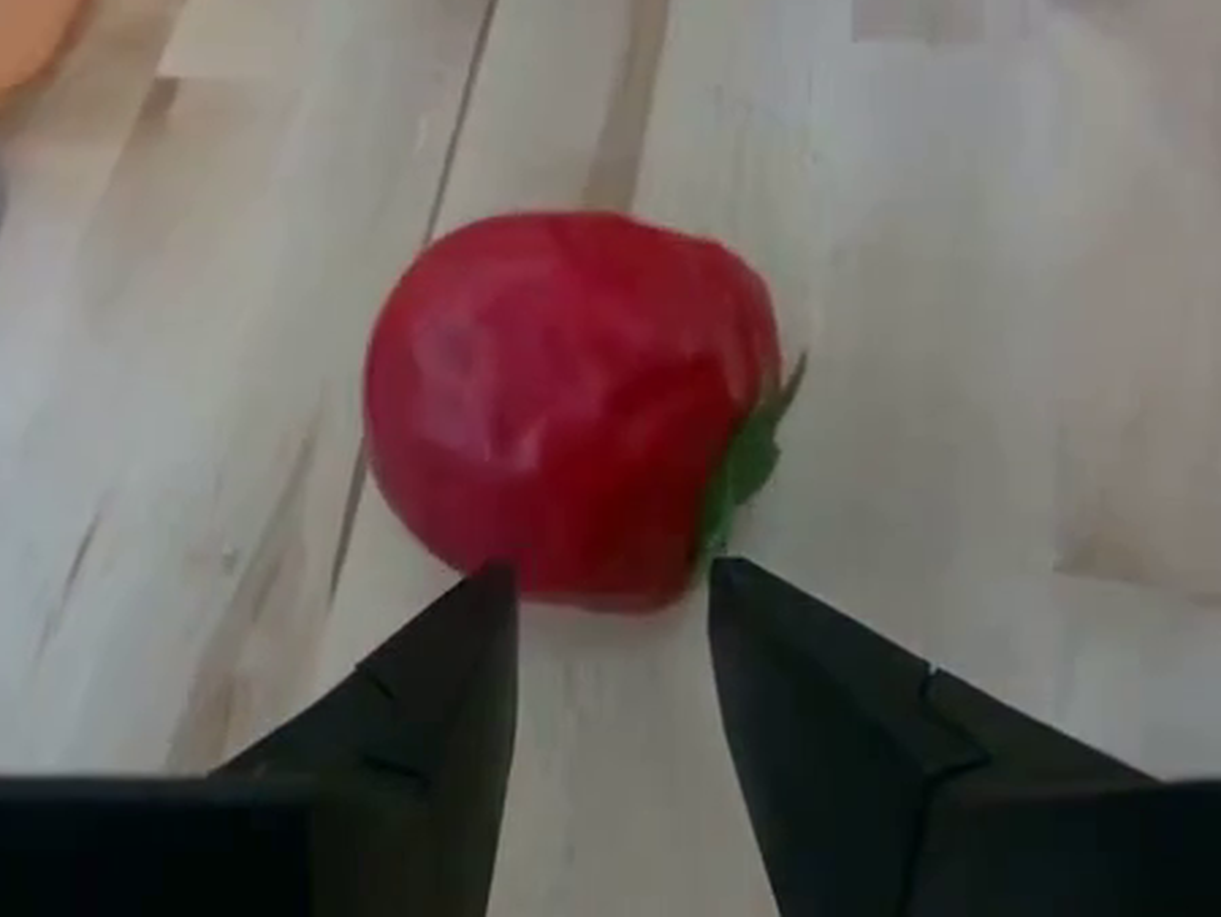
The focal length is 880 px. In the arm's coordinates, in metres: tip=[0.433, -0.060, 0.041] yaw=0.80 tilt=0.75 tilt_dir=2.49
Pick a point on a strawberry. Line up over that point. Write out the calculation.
Strawberry: at (573, 443)
Going straight down, the gripper lands at: (624, 619)
Gap right in the picture ~ -0.005 m
Gap up in the picture ~ 0.018 m
Picture right, in the arm's axes = (cos(yaw), sin(yaw)) = (cos(0.80), sin(0.80)) = (0.697, 0.717)
Picture up, in the arm's axes = (-sin(yaw), cos(yaw)) = (-0.717, 0.697)
Move = gap right * picture right + gap up * picture up = -0.005 * (0.697, 0.717) + 0.018 * (-0.717, 0.697) = (-0.016, 0.009) m
Goal = tip + move = (0.433, -0.060) + (-0.016, 0.009) = (0.417, -0.051) m
Length of the move = sqrt((-0.016)**2 + 0.009**2) = 0.018 m
Already lined up (within 0.02 m)? 0.018 < 0.02, so yes
